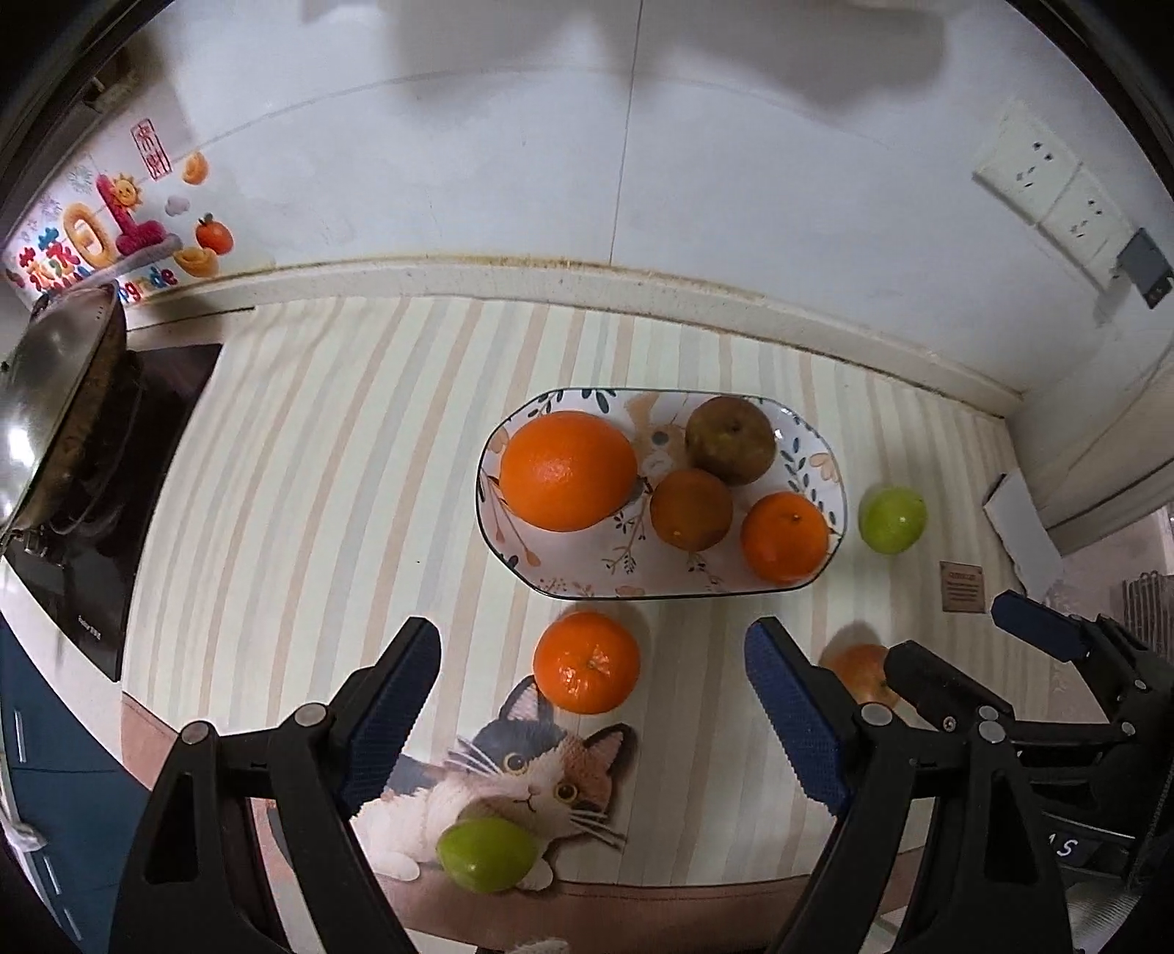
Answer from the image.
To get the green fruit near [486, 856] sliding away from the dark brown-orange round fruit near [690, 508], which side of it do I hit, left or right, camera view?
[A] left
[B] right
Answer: B
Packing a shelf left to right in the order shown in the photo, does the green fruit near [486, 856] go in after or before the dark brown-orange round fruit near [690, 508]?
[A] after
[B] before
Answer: B
